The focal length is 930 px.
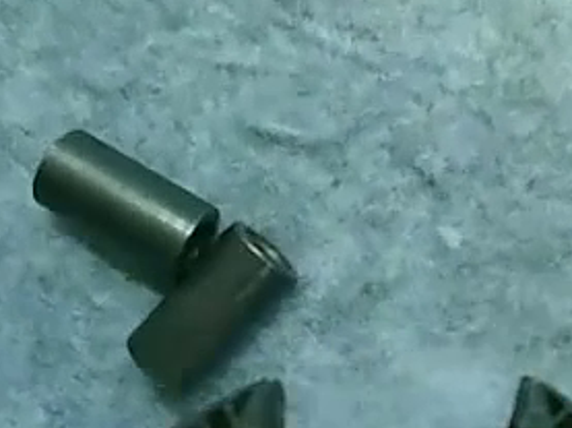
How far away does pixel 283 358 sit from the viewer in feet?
0.64

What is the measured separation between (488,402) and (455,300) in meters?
0.02

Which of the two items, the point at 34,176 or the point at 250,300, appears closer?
the point at 250,300

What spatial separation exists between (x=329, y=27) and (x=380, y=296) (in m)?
0.06

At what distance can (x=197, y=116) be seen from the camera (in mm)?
200

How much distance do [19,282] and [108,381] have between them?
2.9 centimetres

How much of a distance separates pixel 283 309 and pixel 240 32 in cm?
5.9

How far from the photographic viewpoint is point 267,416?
119mm

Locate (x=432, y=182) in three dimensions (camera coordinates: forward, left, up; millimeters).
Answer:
(188, -30, 6)

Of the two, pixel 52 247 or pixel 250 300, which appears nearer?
pixel 250 300

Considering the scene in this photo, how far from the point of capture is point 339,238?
0.634 feet

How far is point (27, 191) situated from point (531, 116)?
108 mm

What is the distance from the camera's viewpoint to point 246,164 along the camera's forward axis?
19.7cm

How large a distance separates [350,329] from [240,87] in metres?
0.06

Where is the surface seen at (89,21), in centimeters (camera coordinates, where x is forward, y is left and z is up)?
(20.4, 4.2, 4.1)

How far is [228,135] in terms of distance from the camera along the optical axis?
0.20 metres

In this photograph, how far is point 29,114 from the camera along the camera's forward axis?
0.21m

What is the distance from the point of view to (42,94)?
20.6cm

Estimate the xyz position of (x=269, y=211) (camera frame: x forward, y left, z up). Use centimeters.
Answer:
(19.6, 0.3, 0.0)

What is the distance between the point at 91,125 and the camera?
0.20m
